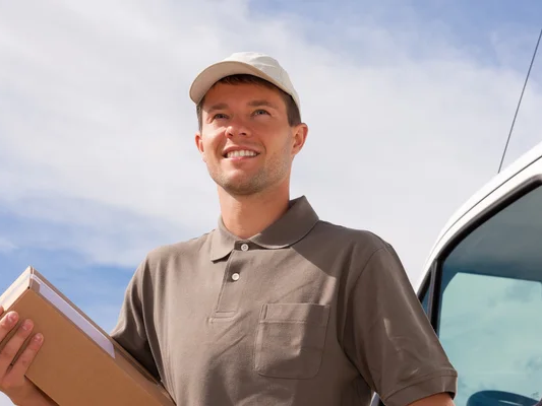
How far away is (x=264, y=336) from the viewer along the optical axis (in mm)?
2199

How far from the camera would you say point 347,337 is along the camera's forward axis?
2.24 meters

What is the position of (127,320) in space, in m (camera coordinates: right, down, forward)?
(-0.44, 0.36, 2.67)

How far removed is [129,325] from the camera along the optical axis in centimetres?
266

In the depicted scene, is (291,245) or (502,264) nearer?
(291,245)

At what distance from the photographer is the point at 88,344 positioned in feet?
7.41

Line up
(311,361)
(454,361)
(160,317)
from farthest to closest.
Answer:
(454,361), (160,317), (311,361)

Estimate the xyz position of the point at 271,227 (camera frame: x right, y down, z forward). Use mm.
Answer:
(0, 70, 2424)

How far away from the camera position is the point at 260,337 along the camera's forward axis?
220cm

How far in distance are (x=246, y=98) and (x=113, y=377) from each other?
2.83ft

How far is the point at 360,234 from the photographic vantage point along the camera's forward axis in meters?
2.34

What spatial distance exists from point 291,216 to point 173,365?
53 cm

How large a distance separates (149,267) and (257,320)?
1.89ft

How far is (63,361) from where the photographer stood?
2260 millimetres

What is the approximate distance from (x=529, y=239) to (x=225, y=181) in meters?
0.90

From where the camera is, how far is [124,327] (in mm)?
2650

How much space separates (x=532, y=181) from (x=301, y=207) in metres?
0.65

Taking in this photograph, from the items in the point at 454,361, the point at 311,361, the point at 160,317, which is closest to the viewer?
the point at 311,361

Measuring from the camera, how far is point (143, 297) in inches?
105

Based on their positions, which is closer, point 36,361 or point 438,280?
point 36,361

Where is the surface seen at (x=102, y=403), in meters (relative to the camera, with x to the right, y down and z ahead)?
(-0.45, 0.53, 2.29)

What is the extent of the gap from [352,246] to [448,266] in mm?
1169
